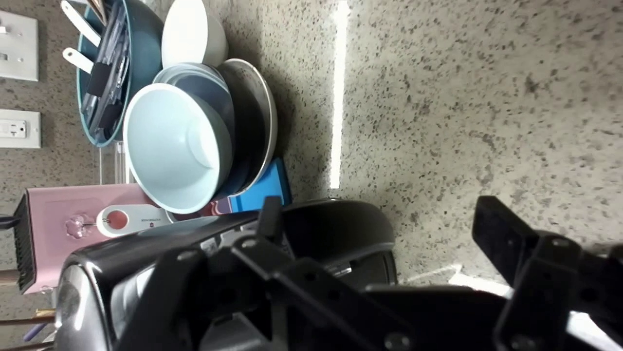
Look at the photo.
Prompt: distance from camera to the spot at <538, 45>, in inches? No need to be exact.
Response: 10 in

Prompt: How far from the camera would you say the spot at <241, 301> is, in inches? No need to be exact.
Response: 5 in

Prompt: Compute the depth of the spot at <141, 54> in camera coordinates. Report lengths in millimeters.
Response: 501 mm

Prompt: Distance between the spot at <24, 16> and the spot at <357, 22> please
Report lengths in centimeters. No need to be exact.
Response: 68 cm

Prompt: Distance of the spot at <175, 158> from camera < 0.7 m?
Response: Yes

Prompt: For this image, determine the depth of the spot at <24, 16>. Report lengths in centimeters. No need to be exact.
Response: 67 cm

